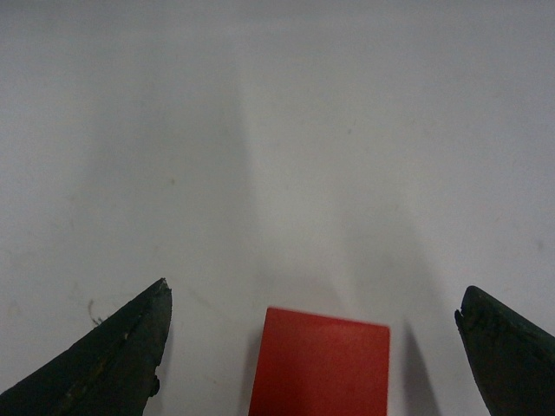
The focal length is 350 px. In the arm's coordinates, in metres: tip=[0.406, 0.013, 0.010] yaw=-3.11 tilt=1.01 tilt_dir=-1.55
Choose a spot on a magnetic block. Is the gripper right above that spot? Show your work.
Magnetic block: at (318, 364)
Going straight down, the gripper lands at: (309, 311)
Error right in the image ~ -0.001 m
Error up in the image ~ -0.020 m
Image right, in the arm's axes = (cos(yaw), sin(yaw)) = (cos(-3.11), sin(-3.11)) = (-1.000, -0.032)
Image up, in the arm's axes = (-sin(yaw), cos(yaw)) = (0.032, -1.000)
Move = error right * image right + error up * image up = -0.001 * (-1.000, -0.032) + (-0.020) * (0.032, -1.000) = (0.000, 0.020) m
Goal = tip + move = (0.406, 0.013) + (0.000, 0.020) = (0.406, 0.033) m
Distance to move = sqrt(0.000**2 + 0.020**2) = 0.02000 m
Lined up (within 0.02 m)? 0.02000 >= 0.02, so no
